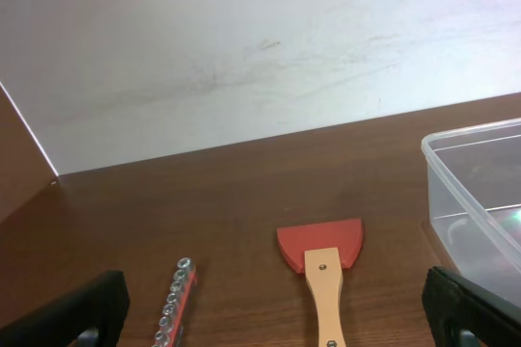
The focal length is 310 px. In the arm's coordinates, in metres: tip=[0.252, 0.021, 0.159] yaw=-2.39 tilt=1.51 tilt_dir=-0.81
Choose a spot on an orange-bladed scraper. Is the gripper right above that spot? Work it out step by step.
Orange-bladed scraper: at (320, 246)
Spot straight below the gripper: below the picture
Error right in the picture ≈ 0.014 m
Error up in the picture ≈ 0.184 m
Picture right, in the arm's axes = (cos(yaw), sin(yaw)) = (cos(-2.39), sin(-2.39)) = (-0.731, -0.683)
Picture up, in the arm's axes = (-sin(yaw), cos(yaw)) = (0.683, -0.731)
Move = error right × picture right + error up × picture up = 0.014 × (-0.731, -0.683) + 0.184 × (0.683, -0.731) = (0.115, -0.144) m
Goal = tip + move = (0.252, 0.021) + (0.115, -0.144) = (0.367, -0.123) m
Distance to move = √(0.115² + (-0.144)²) = 0.184 m
Lined up (within 0.02 m)? 0.184 ≥ 0.02, so no
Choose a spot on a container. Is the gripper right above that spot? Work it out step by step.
Container: at (507, 165)
Spot straight below the gripper: below the picture
Error right in the picture ≈ 0.208 m
Error up in the picture ≈ 0.203 m
Picture right, in the arm's axes = (cos(yaw), sin(yaw)) = (cos(-2.39), sin(-2.39)) = (-0.731, -0.683)
Picture up, in the arm's axes = (-sin(yaw), cos(yaw)) = (0.683, -0.731)
Move = error right × picture right + error up × picture up = 0.208 × (-0.731, -0.683) + 0.203 × (0.683, -0.731) = (-0.013, -0.290) m
Goal = tip + move = (0.252, 0.021) + (-0.013, -0.290) = (0.239, -0.269) m
Distance to move = √((-0.013)² + (-0.290)²) = 0.290 m
Lined up (within 0.02 m)? 0.290 ≥ 0.02, so no
